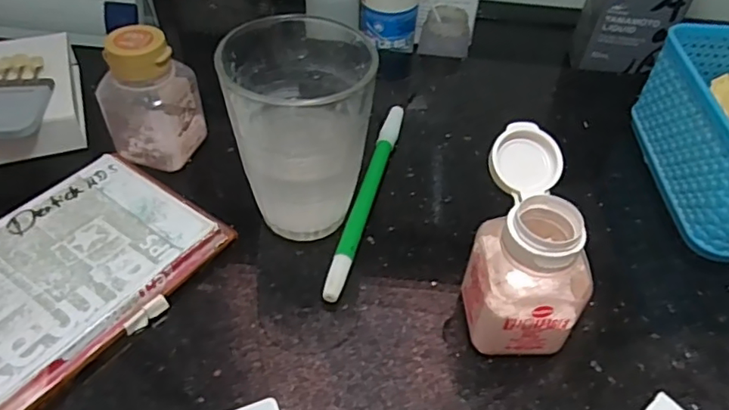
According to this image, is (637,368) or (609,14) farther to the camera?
(609,14)

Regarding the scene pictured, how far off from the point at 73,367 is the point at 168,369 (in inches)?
1.43

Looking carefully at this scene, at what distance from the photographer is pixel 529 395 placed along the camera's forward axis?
233 mm

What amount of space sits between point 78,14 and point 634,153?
38.1 cm

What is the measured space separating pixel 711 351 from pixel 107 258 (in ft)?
0.902

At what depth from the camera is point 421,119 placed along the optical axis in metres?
0.357

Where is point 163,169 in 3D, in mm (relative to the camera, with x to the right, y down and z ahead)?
(-113, -20, 314)

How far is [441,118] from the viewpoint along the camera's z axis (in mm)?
359

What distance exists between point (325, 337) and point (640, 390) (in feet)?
0.446

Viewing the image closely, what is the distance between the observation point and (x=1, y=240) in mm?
257

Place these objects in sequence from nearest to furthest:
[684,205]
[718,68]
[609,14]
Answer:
[684,205], [718,68], [609,14]

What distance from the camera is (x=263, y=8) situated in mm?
456

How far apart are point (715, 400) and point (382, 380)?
141 mm

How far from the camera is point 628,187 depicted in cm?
32.3

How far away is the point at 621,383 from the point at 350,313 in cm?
12.0

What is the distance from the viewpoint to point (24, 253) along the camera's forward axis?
0.831 feet

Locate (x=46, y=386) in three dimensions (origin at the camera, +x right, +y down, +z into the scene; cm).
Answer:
(-12.5, 7.1, 21.9)

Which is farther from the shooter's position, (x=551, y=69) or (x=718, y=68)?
(x=551, y=69)

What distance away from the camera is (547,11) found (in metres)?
0.456

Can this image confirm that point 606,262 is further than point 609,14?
No

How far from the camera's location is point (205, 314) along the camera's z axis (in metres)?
0.252

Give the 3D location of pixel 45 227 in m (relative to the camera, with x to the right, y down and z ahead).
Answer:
(-0.151, 0.011, 0.264)

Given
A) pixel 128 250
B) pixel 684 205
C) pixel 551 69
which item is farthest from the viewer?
pixel 551 69
